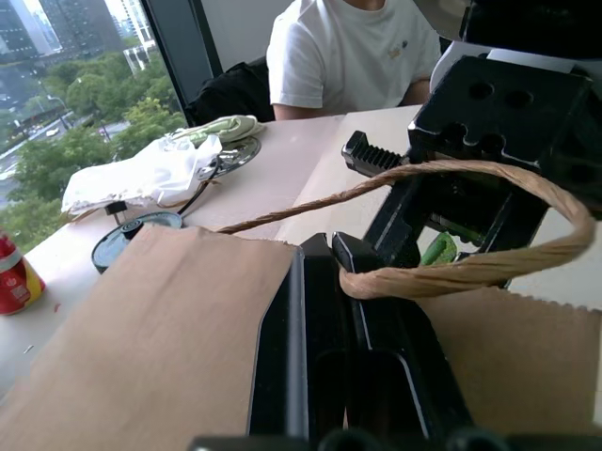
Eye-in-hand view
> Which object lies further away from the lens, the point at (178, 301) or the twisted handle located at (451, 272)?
the point at (178, 301)
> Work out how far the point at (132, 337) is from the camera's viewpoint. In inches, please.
4.7 in
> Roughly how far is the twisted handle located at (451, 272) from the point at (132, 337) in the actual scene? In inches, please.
4.0 in
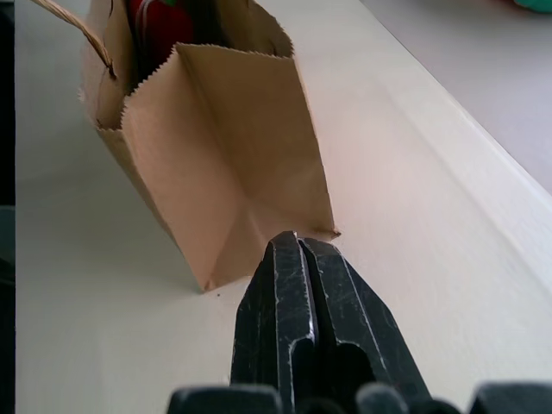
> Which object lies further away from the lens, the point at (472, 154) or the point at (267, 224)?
the point at (472, 154)
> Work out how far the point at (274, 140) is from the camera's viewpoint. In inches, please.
6.3 in
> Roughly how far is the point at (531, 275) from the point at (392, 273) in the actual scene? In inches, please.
3.2 in
